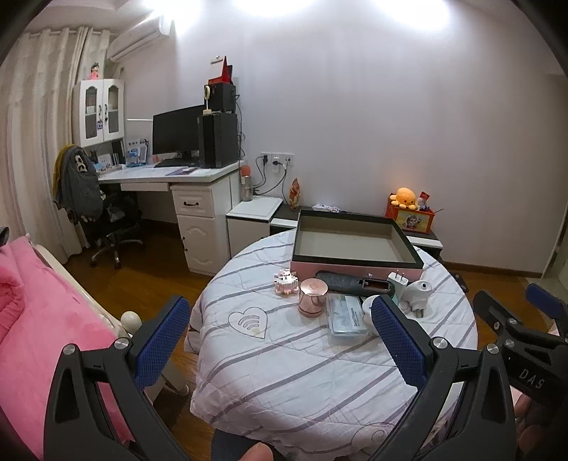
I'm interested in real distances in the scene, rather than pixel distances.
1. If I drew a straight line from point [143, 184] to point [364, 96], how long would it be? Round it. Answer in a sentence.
The distance separating point [143, 184] and point [364, 96] is roughly 1.6 meters.
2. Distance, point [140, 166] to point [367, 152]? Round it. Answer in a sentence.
The direct distance between point [140, 166] and point [367, 152] works out to 2.0 meters.
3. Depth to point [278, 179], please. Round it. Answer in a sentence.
Along the camera's viewing axis, point [278, 179] is 1.6 meters out.
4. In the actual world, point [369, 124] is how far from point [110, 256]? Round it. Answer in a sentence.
The straight-line distance between point [369, 124] and point [110, 256] is 2.4 meters.
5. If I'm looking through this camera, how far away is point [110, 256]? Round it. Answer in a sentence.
Point [110, 256] lies at roughly 1.6 meters from the camera.
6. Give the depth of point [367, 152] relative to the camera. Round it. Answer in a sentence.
The range from the camera to point [367, 152] is 1.4 meters.
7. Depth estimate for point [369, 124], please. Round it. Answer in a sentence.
From the viewpoint of this photo, point [369, 124] is 1.3 meters away.
